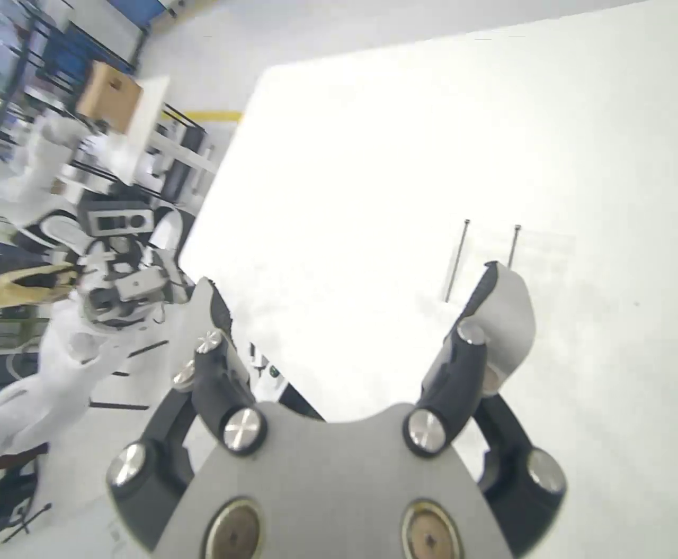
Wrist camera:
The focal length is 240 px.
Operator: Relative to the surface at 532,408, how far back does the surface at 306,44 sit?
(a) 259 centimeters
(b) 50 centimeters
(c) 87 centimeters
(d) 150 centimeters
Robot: d
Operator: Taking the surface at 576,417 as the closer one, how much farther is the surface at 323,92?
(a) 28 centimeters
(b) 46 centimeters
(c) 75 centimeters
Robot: a
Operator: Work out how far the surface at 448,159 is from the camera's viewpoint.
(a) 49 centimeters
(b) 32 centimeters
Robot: b
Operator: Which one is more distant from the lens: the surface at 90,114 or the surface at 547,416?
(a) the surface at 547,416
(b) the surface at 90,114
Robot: b
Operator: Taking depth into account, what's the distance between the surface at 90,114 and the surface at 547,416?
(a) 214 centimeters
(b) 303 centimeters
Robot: a
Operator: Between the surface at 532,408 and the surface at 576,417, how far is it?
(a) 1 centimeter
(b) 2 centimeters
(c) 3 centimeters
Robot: c
